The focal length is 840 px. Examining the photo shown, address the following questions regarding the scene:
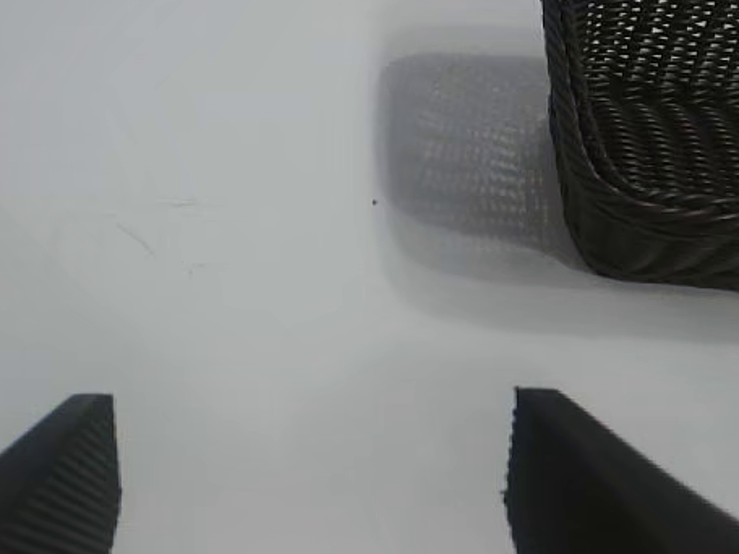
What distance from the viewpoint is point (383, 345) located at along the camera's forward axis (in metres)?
0.41

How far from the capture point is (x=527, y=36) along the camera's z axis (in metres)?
0.56

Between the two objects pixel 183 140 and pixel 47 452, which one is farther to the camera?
pixel 183 140

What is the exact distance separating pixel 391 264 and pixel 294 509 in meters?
0.14

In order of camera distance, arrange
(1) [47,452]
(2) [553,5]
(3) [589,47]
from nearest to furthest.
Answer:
(1) [47,452], (2) [553,5], (3) [589,47]

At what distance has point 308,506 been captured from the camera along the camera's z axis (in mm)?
356

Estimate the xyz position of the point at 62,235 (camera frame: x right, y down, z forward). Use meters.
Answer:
(-0.161, -0.022, 0.431)

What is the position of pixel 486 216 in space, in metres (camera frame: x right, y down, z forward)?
(0.064, -0.033, 0.463)

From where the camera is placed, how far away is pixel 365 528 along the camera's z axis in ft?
1.16

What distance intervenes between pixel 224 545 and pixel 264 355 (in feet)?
0.30

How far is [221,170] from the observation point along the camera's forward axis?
0.47m

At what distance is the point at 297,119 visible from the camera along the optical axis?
1.636ft

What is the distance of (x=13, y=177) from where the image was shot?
453 mm

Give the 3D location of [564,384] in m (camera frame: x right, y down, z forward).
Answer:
(0.091, 0.051, 0.402)

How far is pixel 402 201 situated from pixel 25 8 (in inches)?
11.50

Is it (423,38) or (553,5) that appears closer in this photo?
(553,5)

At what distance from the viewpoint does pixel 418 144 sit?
493 millimetres

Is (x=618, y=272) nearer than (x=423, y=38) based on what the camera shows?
Yes

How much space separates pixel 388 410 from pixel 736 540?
0.30 metres

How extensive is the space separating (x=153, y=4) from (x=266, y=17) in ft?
0.26

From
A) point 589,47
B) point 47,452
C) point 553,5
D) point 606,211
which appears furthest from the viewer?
point 589,47

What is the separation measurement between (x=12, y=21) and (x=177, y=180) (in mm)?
184

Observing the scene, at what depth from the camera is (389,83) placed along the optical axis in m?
0.52
